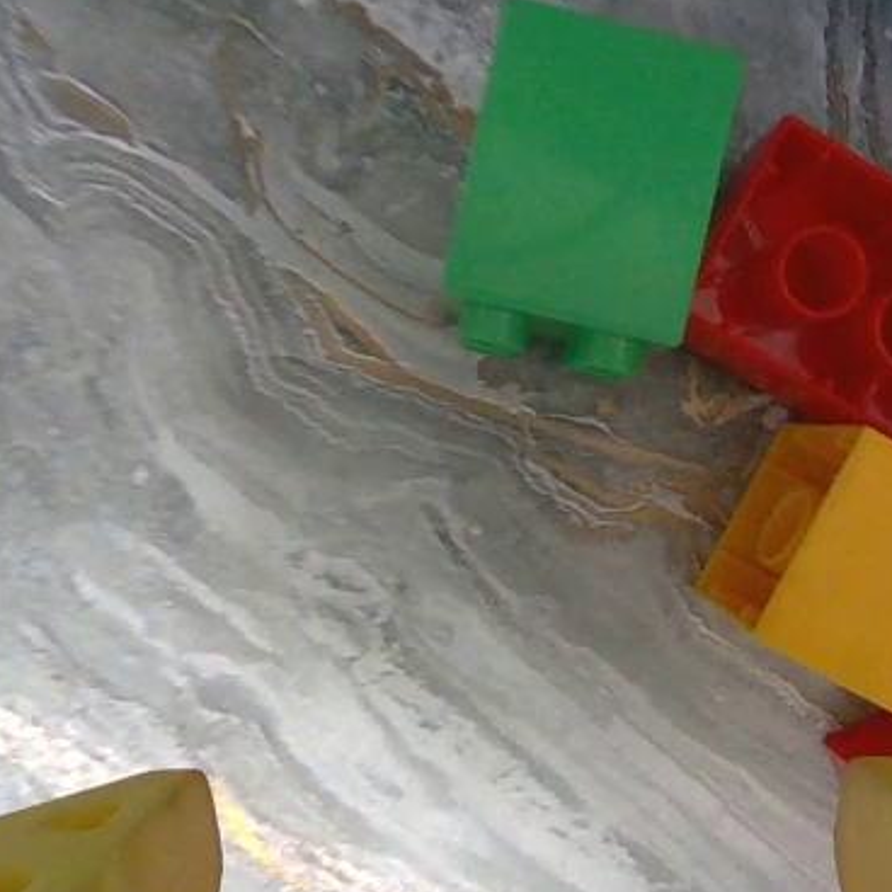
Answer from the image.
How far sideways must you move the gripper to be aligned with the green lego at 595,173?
0.9cm right

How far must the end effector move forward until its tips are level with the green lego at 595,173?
5.4cm

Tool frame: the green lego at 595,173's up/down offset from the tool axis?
5.3cm up

